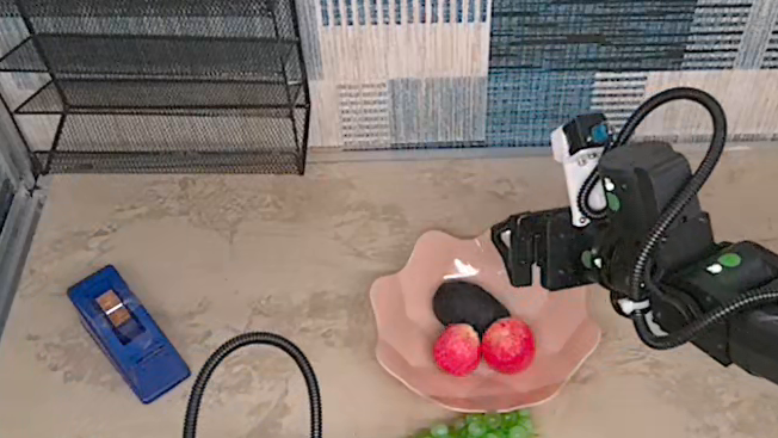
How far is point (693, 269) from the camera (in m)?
0.65
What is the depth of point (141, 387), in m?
0.98
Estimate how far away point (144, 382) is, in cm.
97.3
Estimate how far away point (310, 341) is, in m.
1.05
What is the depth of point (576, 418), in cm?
98.1
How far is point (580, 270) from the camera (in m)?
0.77
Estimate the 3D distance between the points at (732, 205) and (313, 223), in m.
0.55
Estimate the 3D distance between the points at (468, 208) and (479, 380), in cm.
27.2
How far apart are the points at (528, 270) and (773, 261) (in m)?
0.22
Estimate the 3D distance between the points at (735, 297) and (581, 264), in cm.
17.5
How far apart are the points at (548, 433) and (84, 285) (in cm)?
53.9
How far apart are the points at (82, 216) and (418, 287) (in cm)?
46.4
